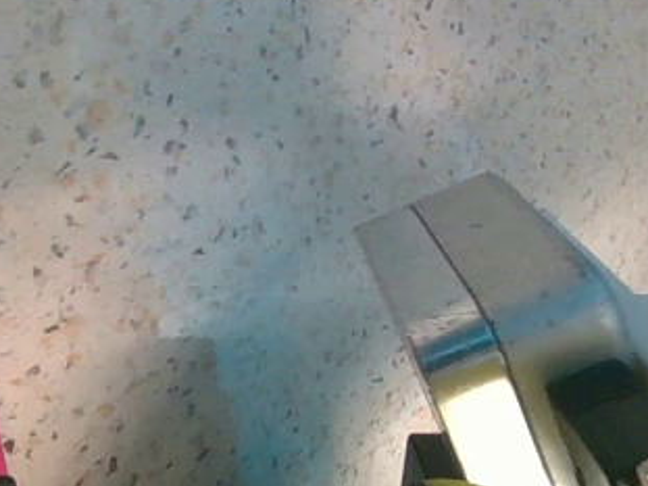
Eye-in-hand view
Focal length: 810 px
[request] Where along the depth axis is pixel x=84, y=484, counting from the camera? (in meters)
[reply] 0.135 m
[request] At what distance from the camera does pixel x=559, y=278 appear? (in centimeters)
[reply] 9.7 cm
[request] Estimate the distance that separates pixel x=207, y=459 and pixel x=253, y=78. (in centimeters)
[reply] 7.6 cm
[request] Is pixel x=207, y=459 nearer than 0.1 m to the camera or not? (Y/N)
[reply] N
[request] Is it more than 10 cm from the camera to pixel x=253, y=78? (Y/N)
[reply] Y
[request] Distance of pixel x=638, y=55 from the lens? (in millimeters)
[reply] 333 mm
